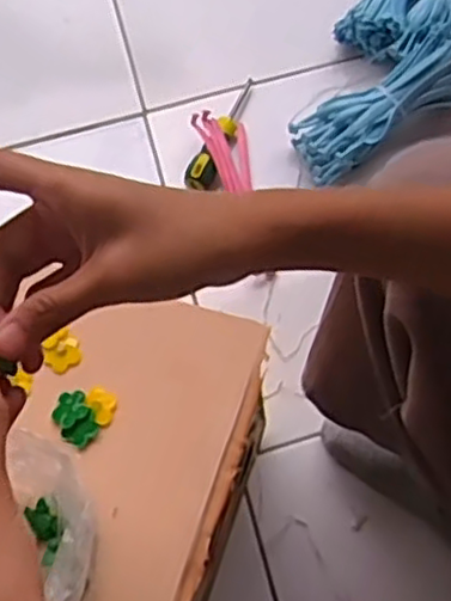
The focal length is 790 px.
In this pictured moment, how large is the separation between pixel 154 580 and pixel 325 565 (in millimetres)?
263

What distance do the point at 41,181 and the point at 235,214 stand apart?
78 millimetres

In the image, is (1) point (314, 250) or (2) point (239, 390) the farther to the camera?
(2) point (239, 390)

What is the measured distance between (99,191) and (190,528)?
0.776 feet

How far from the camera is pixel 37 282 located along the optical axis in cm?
34.8

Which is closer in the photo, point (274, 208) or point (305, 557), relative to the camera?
point (274, 208)

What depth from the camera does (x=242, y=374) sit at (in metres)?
0.497

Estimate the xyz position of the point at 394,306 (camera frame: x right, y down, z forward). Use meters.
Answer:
(0.084, 0.002, 0.398)

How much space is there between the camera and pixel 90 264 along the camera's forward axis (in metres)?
0.310

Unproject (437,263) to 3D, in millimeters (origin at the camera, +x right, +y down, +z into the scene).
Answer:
(90, -16, 335)

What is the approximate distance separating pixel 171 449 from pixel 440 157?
0.234 m

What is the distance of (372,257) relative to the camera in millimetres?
332

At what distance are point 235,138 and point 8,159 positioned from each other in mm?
546

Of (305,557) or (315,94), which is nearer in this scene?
(305,557)

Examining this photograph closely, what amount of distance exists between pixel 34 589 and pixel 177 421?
0.735ft

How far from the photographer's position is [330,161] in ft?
2.585

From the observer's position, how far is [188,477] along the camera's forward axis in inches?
19.03

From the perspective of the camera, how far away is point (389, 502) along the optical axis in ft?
2.290

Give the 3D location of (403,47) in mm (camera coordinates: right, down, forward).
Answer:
(195, -276, 830)

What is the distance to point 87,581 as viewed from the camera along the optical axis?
1.486ft

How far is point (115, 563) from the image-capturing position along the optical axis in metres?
0.470

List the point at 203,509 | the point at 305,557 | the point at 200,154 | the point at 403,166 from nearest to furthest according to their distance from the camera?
the point at 403,166 < the point at 203,509 < the point at 305,557 < the point at 200,154

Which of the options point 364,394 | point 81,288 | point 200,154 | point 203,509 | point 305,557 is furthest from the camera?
point 200,154
